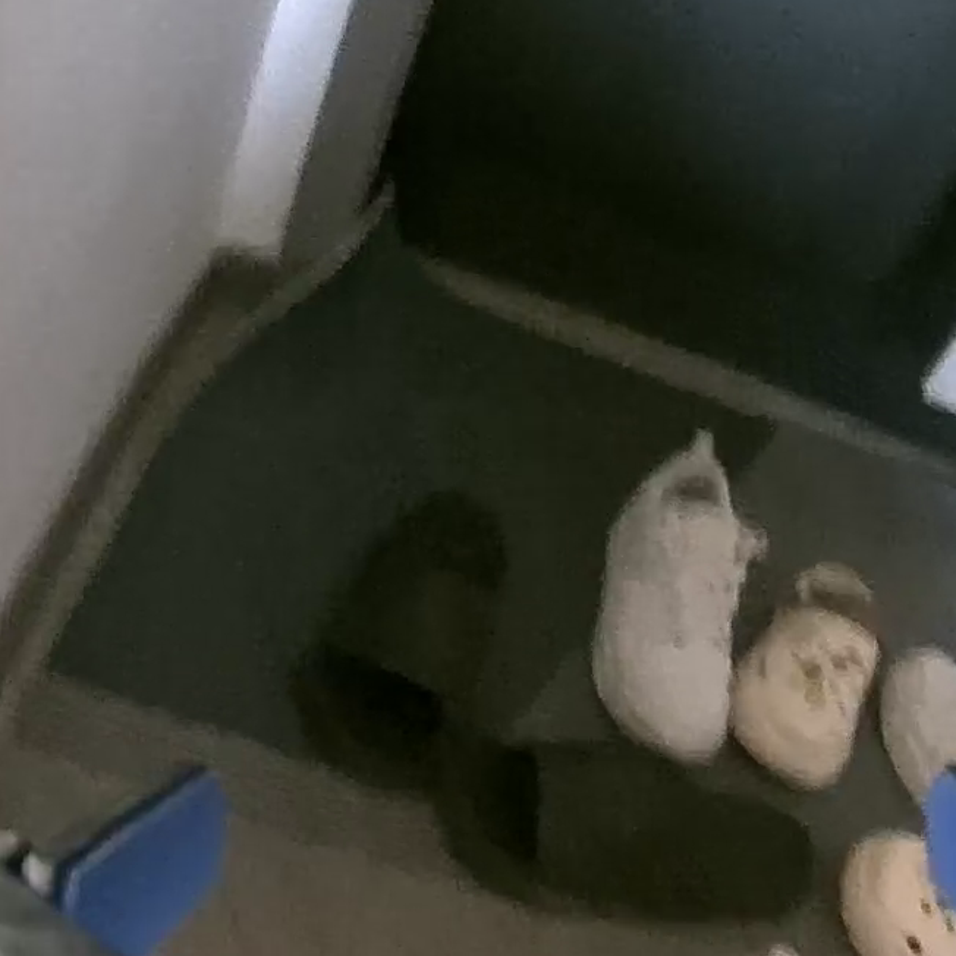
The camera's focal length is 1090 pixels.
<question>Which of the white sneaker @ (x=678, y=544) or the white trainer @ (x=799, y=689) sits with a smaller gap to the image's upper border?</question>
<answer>the white sneaker</answer>
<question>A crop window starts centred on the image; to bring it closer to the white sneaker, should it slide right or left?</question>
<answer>right</answer>
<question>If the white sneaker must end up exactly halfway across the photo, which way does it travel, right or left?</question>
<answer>left</answer>
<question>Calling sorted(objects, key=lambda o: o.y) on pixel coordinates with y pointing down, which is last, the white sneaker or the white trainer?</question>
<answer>the white trainer</answer>
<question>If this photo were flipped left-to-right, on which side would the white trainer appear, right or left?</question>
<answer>left</answer>
